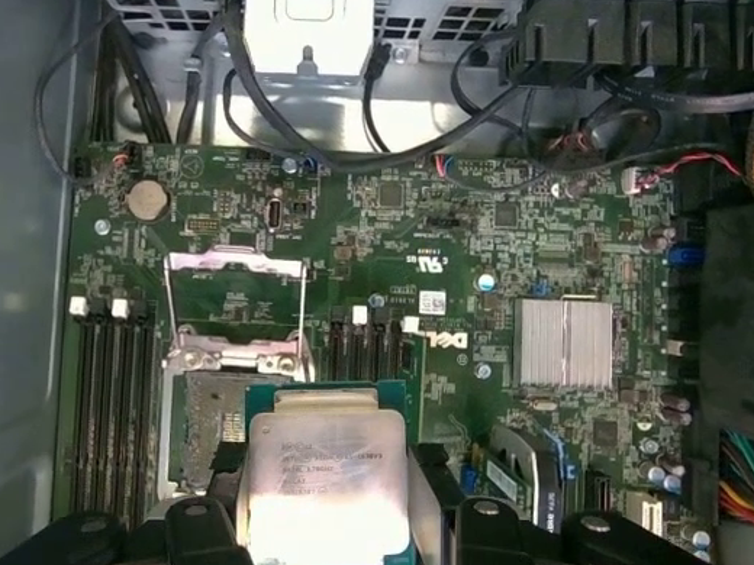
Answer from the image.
Query: To grasp the silver heatsink near column 563, row 348, what opening width is needed?
Result: Around 4.6 centimeters
